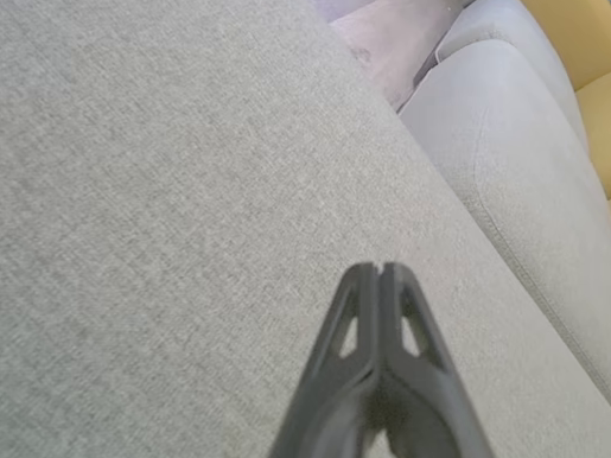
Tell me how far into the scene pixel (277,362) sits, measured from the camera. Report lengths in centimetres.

19.9 centimetres

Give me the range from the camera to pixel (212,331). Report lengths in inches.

7.3 inches

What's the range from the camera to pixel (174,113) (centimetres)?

22.2 centimetres

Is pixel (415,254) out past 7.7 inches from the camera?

yes

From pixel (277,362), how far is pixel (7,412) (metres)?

0.084 metres

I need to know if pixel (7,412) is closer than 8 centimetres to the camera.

no

